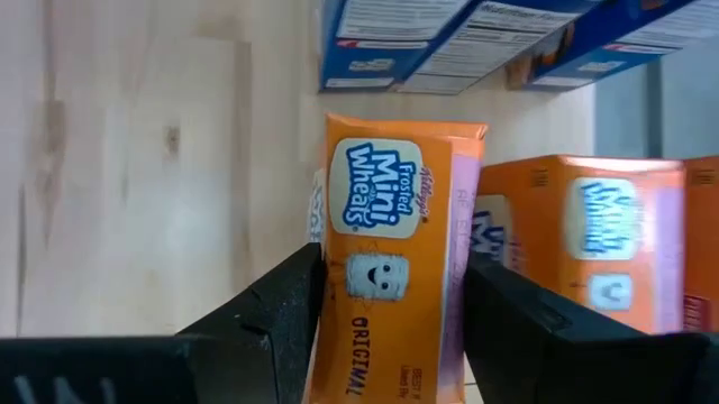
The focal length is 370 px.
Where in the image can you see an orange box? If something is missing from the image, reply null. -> (387, 279)
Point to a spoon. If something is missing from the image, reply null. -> null
